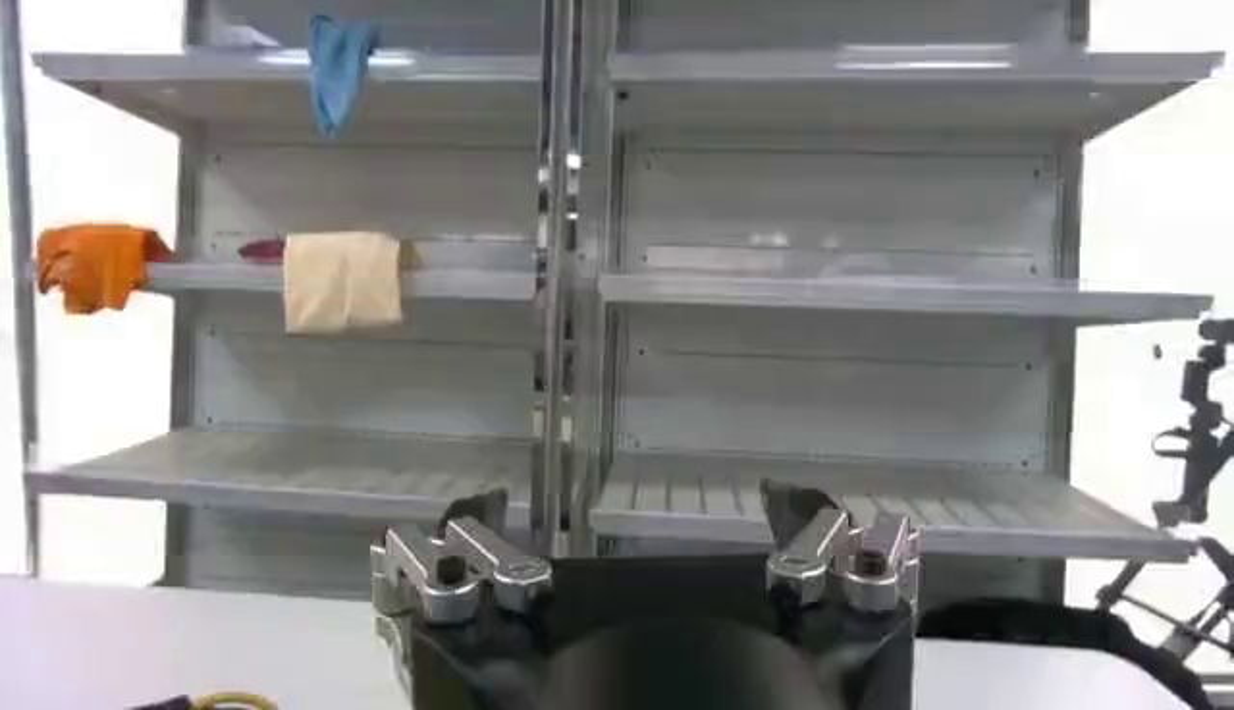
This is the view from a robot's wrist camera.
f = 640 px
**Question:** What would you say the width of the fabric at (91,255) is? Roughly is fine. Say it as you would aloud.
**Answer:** seventeen centimetres

